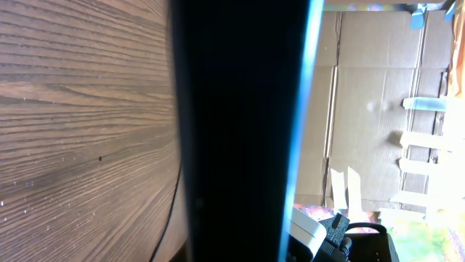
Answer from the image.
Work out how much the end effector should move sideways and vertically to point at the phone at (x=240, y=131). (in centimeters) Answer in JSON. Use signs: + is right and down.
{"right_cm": 0.3, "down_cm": -4.7}
